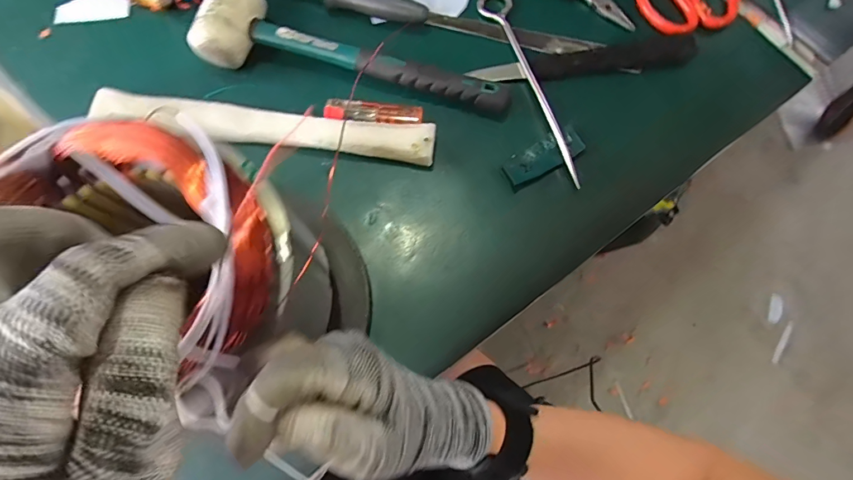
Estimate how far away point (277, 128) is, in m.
0.38
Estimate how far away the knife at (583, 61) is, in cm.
41.4
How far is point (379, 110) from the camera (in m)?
0.39
